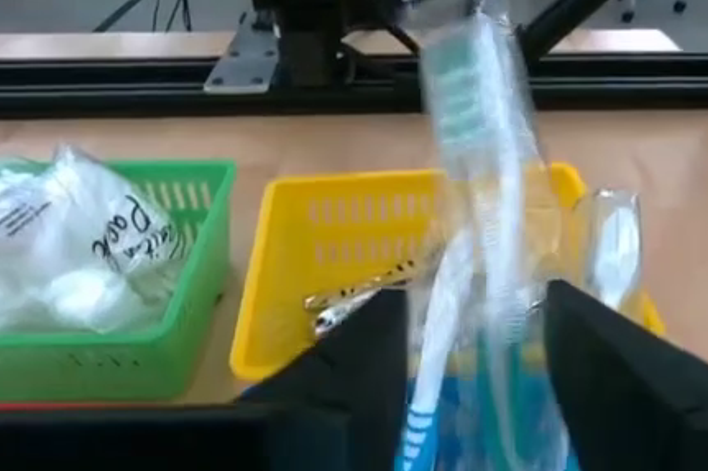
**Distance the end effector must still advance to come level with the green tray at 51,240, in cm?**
9.0

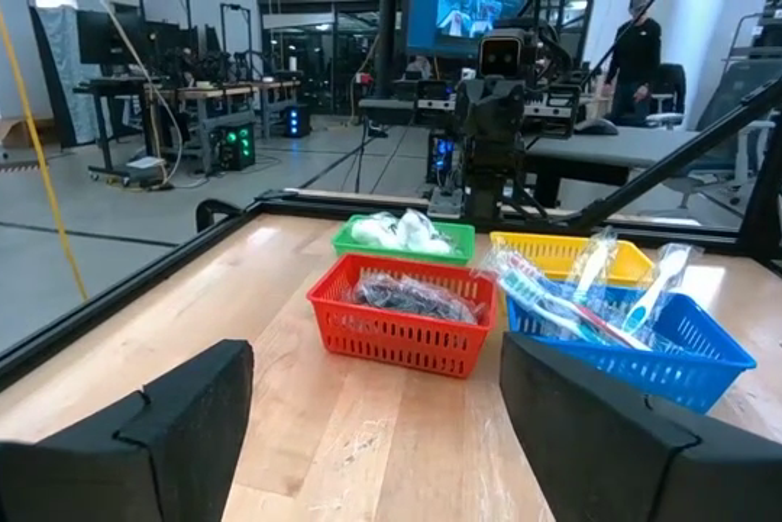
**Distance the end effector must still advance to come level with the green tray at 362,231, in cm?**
41.7

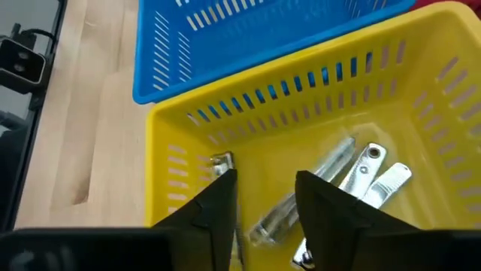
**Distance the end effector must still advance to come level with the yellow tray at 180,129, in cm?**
4.3

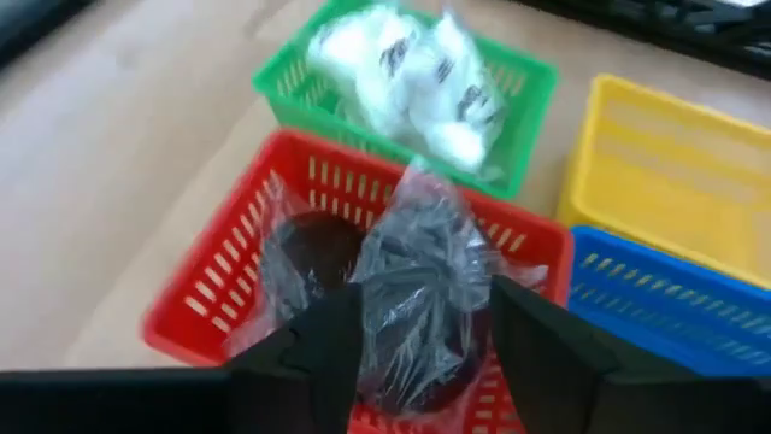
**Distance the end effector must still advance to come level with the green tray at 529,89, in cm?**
15.9

